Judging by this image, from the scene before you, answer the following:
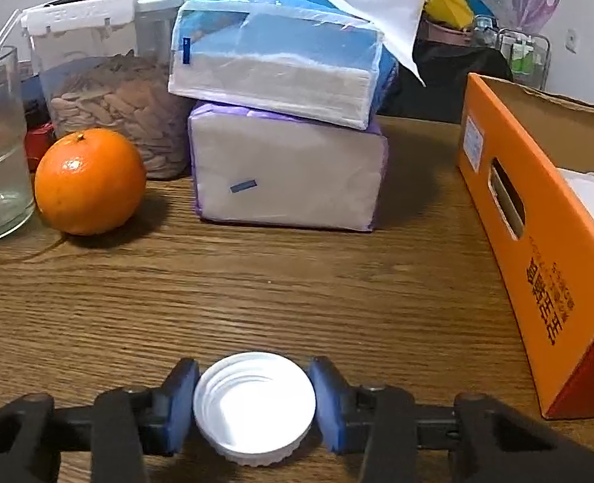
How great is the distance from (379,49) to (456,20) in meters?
2.20

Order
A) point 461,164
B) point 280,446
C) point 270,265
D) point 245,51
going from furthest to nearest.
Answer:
point 461,164, point 270,265, point 245,51, point 280,446

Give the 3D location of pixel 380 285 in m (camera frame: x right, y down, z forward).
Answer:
(0.040, 0.021, 0.214)

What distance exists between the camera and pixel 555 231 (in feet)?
0.52

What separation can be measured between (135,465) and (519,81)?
76.61 inches

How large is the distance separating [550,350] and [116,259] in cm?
20.8

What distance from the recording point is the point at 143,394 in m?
0.10

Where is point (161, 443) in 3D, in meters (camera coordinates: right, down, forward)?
(-0.031, 0.048, 0.096)

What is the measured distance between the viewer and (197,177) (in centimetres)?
23.1

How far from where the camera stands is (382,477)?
67 millimetres

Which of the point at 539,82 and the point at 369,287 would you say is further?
the point at 539,82

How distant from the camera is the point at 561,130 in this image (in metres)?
0.30

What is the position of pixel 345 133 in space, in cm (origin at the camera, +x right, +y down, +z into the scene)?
(2.3, -5.1, 21.1)

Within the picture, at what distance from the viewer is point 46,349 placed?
0.17 m

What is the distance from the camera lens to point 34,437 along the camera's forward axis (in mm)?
70

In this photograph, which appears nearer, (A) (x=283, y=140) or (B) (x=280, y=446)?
(B) (x=280, y=446)

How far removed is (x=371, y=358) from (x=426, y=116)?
1.23 m

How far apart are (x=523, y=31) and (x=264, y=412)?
6.823 ft

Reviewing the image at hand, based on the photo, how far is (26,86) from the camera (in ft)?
0.85

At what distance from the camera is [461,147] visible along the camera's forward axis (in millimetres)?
306

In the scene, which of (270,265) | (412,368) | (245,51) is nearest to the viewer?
(412,368)

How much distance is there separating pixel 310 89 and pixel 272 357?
121 millimetres

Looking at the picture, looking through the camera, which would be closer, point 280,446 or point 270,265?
point 280,446
